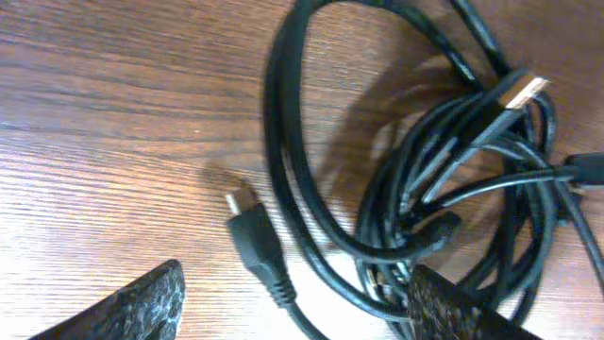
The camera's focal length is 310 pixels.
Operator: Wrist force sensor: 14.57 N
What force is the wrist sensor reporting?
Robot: The wrist sensor is reporting 14.57 N.
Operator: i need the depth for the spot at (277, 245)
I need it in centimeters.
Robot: 13.4 cm
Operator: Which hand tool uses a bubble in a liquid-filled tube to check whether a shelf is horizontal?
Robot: A spirit level uses a bubble to check whether a shelf is horizontal.
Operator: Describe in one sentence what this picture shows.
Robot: Black cables with plugs on their ends, some in a coiled bundle, lie on a brown wooden surface.
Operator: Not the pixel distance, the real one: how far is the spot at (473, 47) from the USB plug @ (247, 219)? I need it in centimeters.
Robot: 13.5 cm
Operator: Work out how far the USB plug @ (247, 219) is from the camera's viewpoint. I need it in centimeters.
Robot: 12.9 cm
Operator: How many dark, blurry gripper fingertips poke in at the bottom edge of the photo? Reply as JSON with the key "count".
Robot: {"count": 2}
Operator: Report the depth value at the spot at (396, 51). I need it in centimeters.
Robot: 13.8 cm
